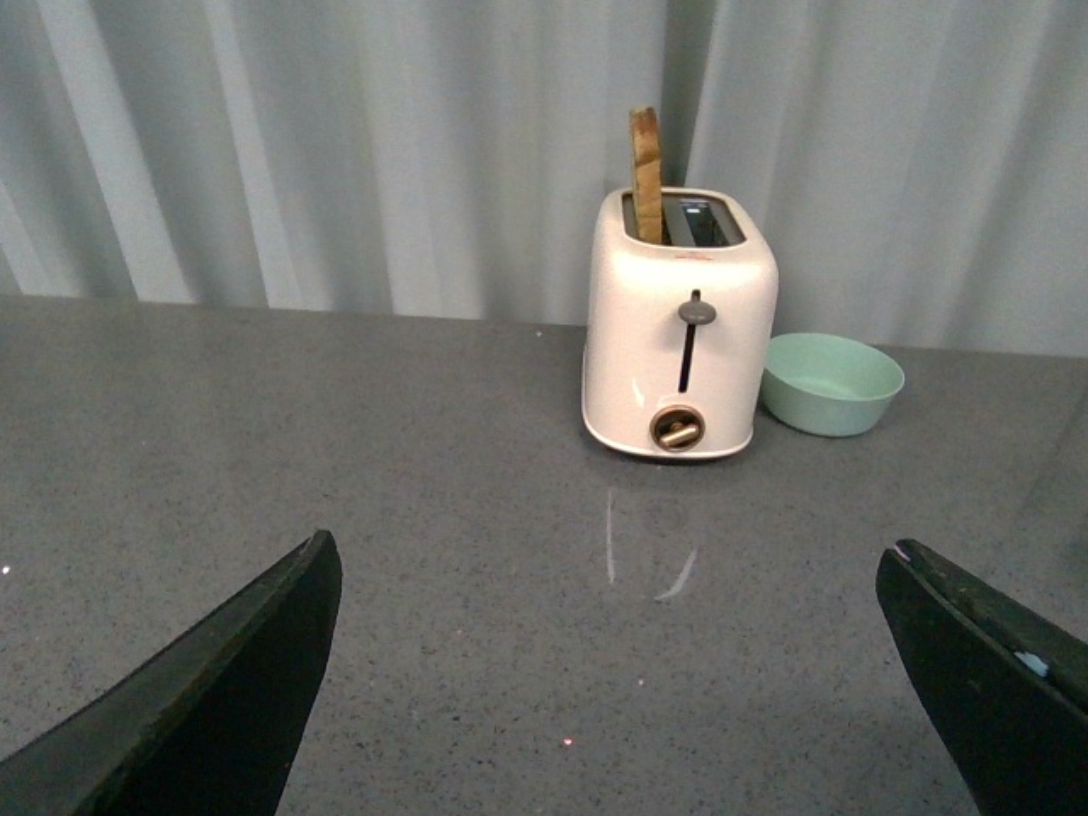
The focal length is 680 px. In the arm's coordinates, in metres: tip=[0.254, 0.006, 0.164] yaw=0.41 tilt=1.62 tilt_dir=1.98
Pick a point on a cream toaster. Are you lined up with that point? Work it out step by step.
Cream toaster: pixel (679, 325)
Spot straight below the gripper: below the picture
Error right in the picture ≈ 0.086 m
Error up in the picture ≈ 0.353 m
Picture right, in the arm's axes = (cos(yaw), sin(yaw)) = (cos(0.41), sin(0.41)) = (0.917, 0.399)
Picture up, in the arm's axes = (-sin(yaw), cos(yaw)) = (-0.399, 0.917)
Move = error right × picture right + error up × picture up = 0.086 × (0.917, 0.399) + 0.353 × (-0.399, 0.917) = (-0.062, 0.358) m
Target = tip + move = (0.254, 0.006) + (-0.062, 0.358) = (0.192, 0.364) m
Distance to move = √((-0.062)² + 0.358²) = 0.363 m
Lined up (within 0.02 m)? 0.363 ≥ 0.02, so no
